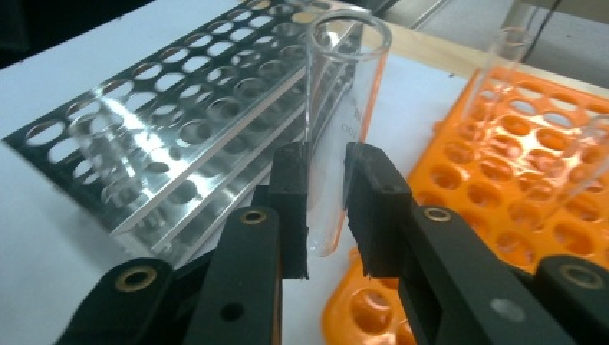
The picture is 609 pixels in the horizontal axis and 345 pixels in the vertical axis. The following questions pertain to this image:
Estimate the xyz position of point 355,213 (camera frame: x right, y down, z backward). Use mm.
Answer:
(16, 12, -93)

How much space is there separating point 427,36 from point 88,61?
41.0cm

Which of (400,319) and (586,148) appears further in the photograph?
(586,148)

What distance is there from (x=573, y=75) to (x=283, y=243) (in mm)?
1934

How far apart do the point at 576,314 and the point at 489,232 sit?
0.119m

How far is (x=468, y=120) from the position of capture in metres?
0.208

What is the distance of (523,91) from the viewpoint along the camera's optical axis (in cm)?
22.8

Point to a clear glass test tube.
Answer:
(343, 122)

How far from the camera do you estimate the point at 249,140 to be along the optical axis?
20.8cm

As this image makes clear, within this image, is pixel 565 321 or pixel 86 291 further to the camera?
pixel 86 291

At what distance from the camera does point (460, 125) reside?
206 mm

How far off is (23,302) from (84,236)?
0.047 metres

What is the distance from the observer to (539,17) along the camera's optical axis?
119.7cm

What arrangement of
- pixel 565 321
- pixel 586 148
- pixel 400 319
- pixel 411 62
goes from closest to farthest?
pixel 565 321 → pixel 400 319 → pixel 586 148 → pixel 411 62

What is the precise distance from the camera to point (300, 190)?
0.253 feet

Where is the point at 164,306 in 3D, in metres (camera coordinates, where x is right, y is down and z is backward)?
(-0.025, 0.024, -0.055)

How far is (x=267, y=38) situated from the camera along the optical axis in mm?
229

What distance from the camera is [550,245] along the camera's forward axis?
6.03 inches
